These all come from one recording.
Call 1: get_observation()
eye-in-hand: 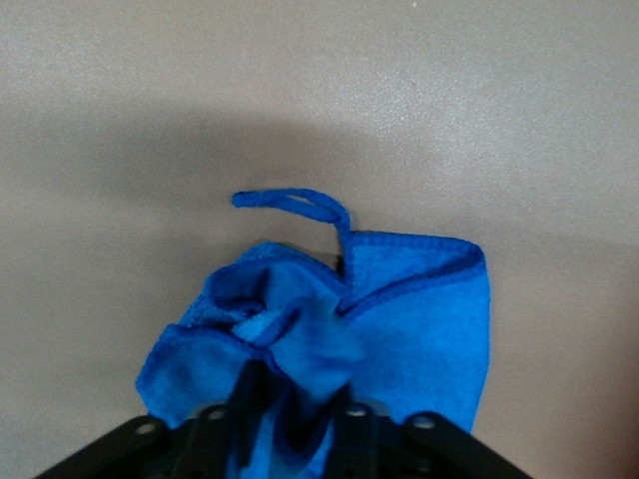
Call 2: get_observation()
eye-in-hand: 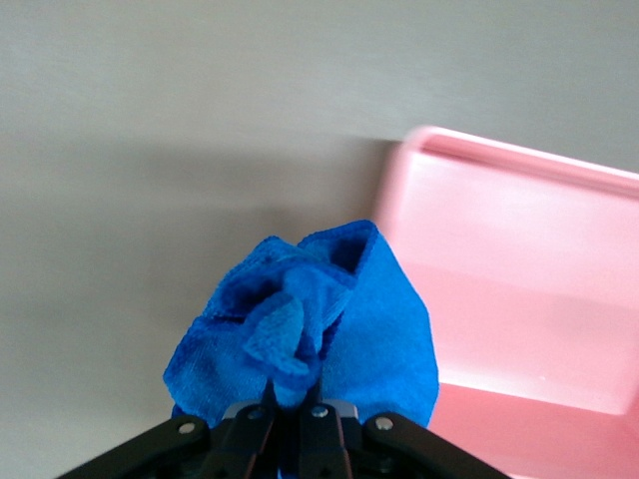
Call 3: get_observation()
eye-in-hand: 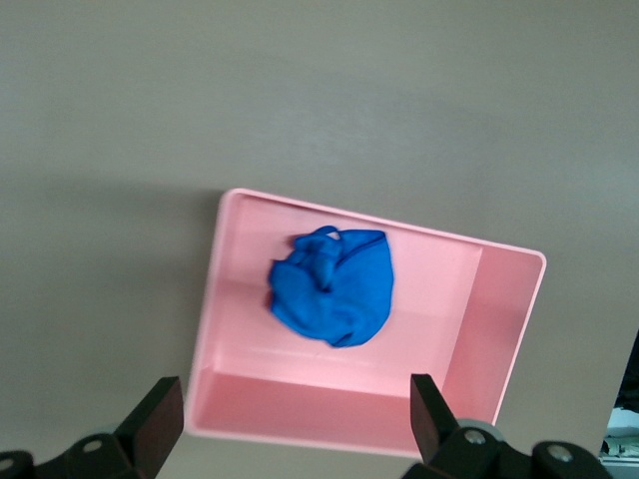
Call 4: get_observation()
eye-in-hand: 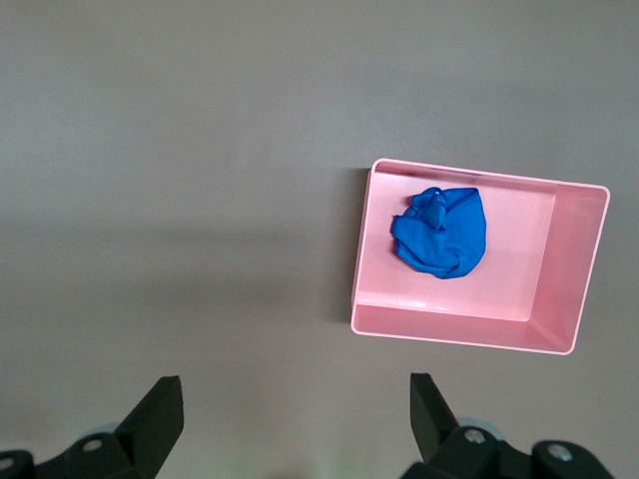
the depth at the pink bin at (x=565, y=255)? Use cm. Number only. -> 57.9
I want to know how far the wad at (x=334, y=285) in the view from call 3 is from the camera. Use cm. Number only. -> 41.7
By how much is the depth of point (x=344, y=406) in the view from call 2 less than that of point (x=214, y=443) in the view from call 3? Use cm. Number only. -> 36.3
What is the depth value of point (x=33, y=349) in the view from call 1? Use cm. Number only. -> 17.6
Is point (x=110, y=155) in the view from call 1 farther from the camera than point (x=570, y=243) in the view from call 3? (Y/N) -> N.
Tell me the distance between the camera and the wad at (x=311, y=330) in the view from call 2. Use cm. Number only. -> 13.9
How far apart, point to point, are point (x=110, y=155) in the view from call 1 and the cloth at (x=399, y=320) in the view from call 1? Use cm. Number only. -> 13.2
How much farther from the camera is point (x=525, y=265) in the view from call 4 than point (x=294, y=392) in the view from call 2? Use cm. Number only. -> 49.8
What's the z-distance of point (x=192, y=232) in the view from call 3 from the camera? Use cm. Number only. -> 43.3
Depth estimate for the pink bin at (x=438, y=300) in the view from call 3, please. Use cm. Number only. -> 48.8
